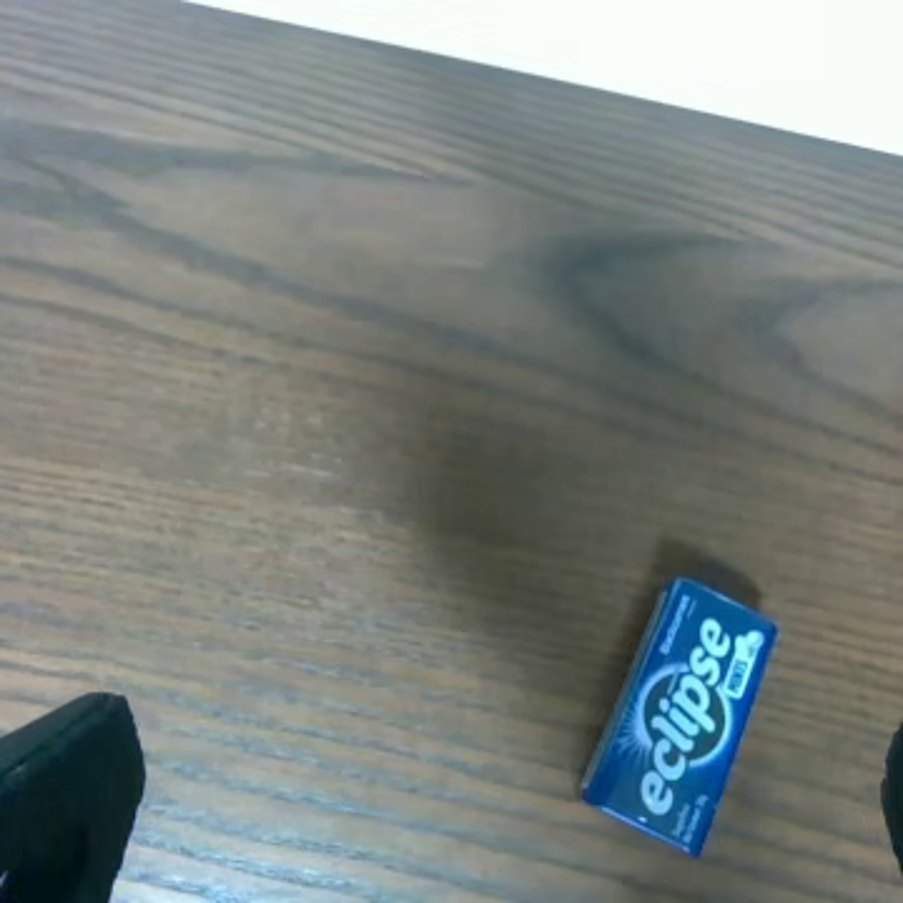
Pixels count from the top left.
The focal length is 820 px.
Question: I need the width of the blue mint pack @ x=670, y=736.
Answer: About 39 millimetres.

